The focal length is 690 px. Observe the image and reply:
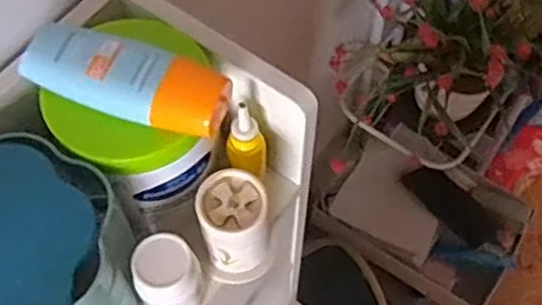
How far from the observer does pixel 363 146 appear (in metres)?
1.168

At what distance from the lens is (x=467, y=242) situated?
114.8 centimetres

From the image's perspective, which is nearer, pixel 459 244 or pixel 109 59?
pixel 109 59

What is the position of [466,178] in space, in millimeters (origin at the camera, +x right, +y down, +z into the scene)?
(340, 45, 1177)

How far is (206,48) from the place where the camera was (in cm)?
39.2

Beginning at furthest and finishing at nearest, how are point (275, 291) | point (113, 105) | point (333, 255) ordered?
point (333, 255) → point (275, 291) → point (113, 105)

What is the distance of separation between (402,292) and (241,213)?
3.019 feet

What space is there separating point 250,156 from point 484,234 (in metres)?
0.848

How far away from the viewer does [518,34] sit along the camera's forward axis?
784 mm

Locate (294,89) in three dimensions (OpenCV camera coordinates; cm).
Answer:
(1.3, -3.4, 37.9)

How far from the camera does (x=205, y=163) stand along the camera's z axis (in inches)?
15.95

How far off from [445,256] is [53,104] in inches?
35.90

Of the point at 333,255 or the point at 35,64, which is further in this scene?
the point at 333,255

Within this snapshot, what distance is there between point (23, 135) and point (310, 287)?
2.629 ft

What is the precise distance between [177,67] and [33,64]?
0.073 metres

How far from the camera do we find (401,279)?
1.203 metres

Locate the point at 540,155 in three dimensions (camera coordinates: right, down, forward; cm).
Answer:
(55.4, 0.7, 138.6)

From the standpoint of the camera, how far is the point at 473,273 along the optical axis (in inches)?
45.13

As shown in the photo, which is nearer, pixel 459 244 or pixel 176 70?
pixel 176 70

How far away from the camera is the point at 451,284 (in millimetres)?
1156

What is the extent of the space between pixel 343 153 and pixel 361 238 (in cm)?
14.6

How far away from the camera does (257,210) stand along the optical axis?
0.384 m

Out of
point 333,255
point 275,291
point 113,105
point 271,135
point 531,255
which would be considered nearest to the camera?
point 113,105
